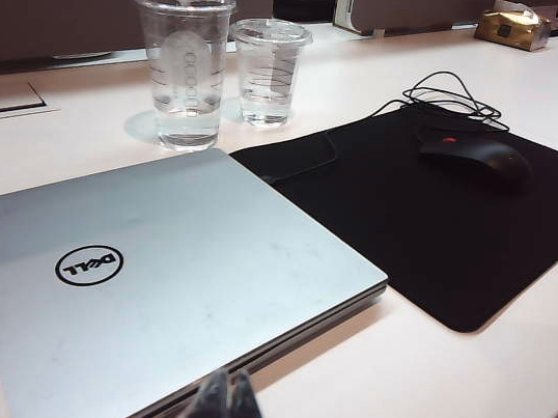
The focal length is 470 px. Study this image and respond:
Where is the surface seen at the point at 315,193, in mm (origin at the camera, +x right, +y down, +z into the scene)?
(34, -14, 435)

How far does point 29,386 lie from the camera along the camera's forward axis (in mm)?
229

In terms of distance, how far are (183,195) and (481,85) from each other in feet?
2.026

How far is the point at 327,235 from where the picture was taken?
0.354 meters

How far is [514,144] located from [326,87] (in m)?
0.277

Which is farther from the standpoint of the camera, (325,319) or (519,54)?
(519,54)

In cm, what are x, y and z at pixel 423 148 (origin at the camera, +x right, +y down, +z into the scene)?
(16.1, -6.7, 52.5)

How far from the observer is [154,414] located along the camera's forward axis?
9.00 inches

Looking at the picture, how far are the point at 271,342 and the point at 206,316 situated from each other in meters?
0.041

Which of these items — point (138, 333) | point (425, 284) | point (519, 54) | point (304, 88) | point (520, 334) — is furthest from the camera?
point (519, 54)

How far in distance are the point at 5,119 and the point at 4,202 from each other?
213mm

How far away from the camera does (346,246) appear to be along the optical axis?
345 millimetres

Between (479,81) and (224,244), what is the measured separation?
65.8 cm

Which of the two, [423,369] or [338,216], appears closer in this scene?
[423,369]

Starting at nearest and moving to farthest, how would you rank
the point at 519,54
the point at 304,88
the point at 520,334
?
the point at 520,334, the point at 304,88, the point at 519,54

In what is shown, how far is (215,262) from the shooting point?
1.039 feet

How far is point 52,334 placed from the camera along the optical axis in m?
0.255

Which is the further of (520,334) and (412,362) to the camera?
(520,334)

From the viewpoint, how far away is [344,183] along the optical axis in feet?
1.502

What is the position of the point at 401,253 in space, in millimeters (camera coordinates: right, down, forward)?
(97, 35, 371)

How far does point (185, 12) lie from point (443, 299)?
1.033 ft

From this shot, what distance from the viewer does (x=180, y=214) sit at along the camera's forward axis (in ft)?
1.183

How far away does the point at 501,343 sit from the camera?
0.305m
